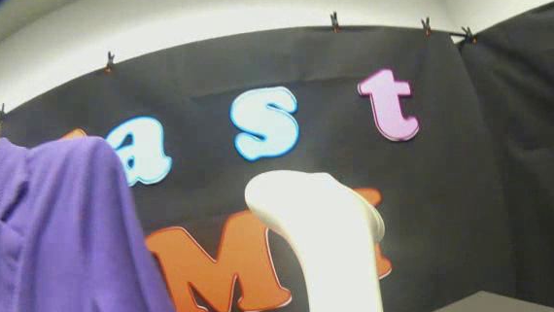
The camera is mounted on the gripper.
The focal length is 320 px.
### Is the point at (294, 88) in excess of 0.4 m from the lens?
yes

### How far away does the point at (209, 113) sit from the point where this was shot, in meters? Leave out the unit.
1.00

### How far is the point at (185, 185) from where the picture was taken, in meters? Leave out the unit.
0.93

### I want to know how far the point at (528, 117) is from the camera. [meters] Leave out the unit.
0.92

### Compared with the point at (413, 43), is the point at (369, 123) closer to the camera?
yes

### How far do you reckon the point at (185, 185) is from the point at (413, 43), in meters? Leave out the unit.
1.06

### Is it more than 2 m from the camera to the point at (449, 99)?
no

